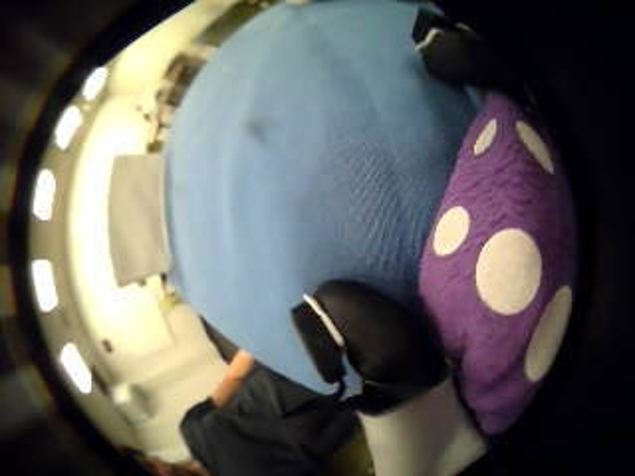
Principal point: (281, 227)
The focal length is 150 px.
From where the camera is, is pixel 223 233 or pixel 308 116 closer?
pixel 308 116

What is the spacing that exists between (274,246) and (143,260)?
0.363 metres

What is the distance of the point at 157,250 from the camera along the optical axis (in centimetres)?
29.3

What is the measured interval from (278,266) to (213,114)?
0.157 metres

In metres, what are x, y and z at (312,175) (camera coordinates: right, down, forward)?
(0.013, -0.023, 0.064)

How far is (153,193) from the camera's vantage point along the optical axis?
0.304 m

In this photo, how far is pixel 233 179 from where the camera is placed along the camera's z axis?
104 millimetres

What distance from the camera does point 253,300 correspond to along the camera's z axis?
10.1 centimetres

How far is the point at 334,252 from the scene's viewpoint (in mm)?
62

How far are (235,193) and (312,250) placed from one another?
0.068 meters

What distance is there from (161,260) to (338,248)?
1.279 ft

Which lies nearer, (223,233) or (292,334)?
(292,334)

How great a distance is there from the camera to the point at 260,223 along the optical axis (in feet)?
0.290

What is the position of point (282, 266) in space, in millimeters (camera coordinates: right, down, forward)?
(0, 21, 81)

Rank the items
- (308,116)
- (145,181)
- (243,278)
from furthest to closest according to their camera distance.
(145,181) → (243,278) → (308,116)

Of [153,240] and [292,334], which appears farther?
[153,240]

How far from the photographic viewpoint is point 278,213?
79mm

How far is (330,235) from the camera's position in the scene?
0.062 m

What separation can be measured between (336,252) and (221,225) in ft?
0.305

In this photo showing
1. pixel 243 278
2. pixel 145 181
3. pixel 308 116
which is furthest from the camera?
pixel 145 181

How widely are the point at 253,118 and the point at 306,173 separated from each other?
0.059 meters

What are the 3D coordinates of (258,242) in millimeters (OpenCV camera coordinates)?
(-14, 9, 91)

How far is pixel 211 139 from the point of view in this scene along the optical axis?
0.125m
